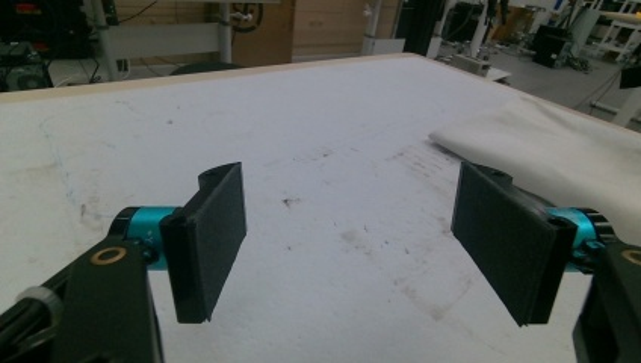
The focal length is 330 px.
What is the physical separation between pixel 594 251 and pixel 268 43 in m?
2.401

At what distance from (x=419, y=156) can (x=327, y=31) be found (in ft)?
8.414

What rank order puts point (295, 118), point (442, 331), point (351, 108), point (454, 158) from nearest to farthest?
1. point (442, 331)
2. point (454, 158)
3. point (295, 118)
4. point (351, 108)

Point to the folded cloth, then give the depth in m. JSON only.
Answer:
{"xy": [552, 148], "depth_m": 0.341}

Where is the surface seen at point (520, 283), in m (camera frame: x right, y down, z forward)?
(0.047, 0.024, 0.077)

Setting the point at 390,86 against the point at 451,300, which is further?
the point at 390,86

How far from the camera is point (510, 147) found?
1.073 feet

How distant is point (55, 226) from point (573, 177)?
0.391m

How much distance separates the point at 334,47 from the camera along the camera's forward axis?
2.731 metres

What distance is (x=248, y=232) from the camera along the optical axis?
20.6 cm

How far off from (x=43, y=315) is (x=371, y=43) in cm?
230.2

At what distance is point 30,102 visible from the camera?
1.004ft

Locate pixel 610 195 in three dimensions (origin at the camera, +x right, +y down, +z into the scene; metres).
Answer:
(0.237, 0.012, 0.267)

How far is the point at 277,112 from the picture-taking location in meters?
0.355

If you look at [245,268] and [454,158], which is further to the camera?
[454,158]

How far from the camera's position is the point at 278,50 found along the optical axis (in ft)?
7.652

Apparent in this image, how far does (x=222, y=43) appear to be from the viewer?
1771 millimetres

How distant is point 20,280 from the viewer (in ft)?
0.525
